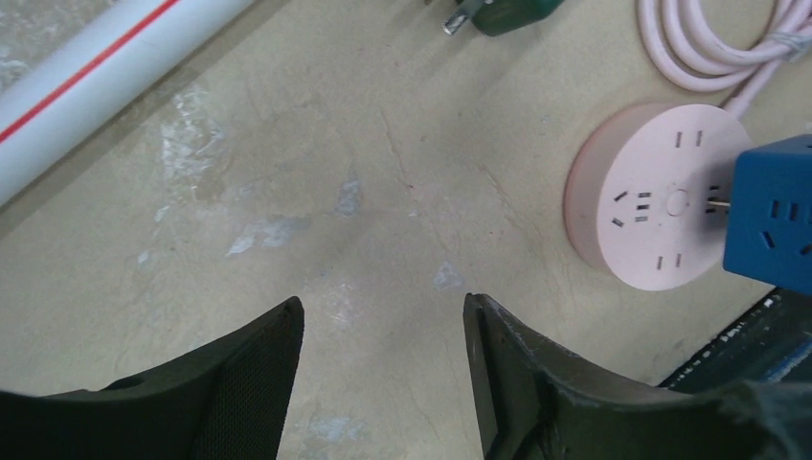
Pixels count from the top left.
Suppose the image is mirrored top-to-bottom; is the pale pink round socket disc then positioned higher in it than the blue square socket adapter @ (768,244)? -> no
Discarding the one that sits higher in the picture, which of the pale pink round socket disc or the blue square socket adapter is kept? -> the blue square socket adapter
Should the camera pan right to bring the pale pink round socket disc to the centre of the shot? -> yes
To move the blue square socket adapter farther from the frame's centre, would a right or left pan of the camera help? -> left
